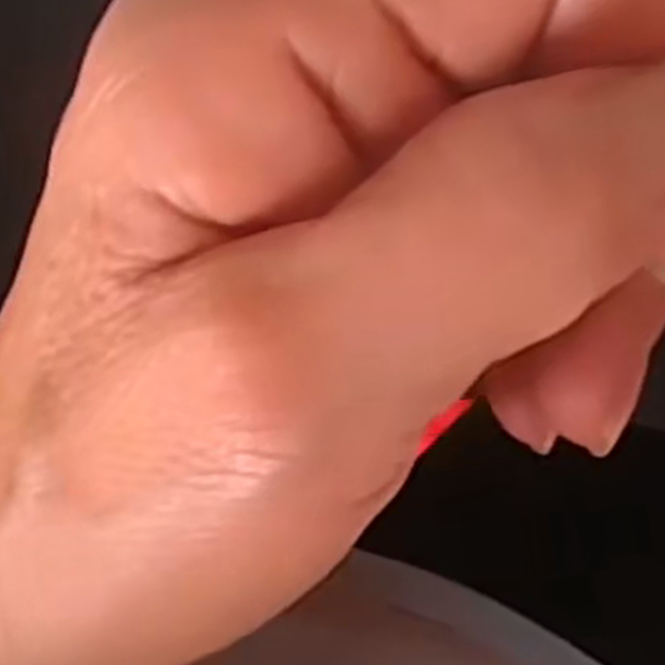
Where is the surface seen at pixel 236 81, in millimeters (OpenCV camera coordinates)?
(-9, -24, 110)

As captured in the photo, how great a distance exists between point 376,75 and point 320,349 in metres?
0.031

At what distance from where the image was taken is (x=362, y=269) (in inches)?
4.00

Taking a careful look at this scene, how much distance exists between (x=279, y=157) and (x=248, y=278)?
1.5 centimetres

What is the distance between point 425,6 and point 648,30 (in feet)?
0.086

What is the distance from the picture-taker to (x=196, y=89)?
11.0 centimetres

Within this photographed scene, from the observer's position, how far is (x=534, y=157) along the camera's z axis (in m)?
0.102

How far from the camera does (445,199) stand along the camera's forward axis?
10.2cm

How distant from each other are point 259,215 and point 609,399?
0.188 ft

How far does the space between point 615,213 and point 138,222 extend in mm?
45

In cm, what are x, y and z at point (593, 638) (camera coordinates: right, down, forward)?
(9.9, 11.6, 44.0)

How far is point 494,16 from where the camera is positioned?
0.383 feet

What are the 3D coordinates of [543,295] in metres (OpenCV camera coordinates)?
(0.019, -0.003, 0.105)

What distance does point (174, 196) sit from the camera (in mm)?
110

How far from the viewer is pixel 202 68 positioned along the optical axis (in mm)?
110

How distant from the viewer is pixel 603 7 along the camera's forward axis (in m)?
0.121

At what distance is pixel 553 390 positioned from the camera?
149mm
